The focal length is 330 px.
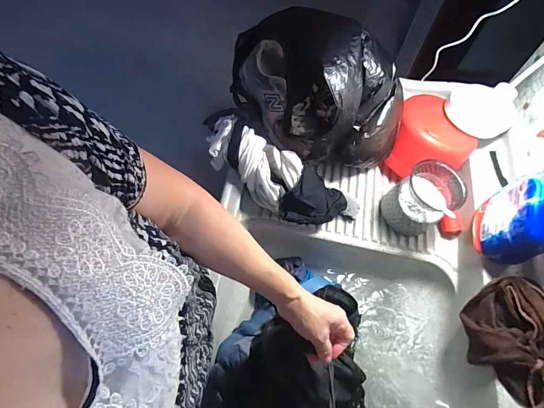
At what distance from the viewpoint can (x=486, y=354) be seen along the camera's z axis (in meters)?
0.509

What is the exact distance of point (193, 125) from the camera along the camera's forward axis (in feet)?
7.873

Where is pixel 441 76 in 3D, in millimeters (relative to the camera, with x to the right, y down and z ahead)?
(373, -280, 728)

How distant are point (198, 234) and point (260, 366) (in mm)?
320

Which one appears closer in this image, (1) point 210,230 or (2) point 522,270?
(1) point 210,230

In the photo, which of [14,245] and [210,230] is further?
[210,230]

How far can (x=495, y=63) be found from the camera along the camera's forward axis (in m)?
0.690

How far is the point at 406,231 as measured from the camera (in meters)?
0.652

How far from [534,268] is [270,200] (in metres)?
0.459

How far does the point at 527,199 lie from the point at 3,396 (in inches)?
24.25

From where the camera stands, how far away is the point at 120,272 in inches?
8.59

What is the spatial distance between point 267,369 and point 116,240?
44.4 centimetres

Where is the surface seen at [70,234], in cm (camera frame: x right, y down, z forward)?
(-11.6, 1.8, 19.1)

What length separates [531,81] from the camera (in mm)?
661

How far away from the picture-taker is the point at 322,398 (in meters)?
0.534

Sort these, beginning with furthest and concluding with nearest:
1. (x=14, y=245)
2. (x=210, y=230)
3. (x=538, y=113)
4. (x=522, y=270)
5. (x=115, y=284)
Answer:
(x=538, y=113), (x=522, y=270), (x=210, y=230), (x=115, y=284), (x=14, y=245)

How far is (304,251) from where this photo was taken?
69.5 cm

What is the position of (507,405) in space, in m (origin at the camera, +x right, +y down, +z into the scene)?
(0.343, 0.294, 0.482)

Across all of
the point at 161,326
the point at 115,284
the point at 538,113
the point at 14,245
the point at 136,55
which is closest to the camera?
the point at 14,245

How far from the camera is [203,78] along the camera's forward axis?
220.4 cm

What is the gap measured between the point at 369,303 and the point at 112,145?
0.598 meters

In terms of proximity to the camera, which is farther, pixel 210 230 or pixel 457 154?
pixel 457 154
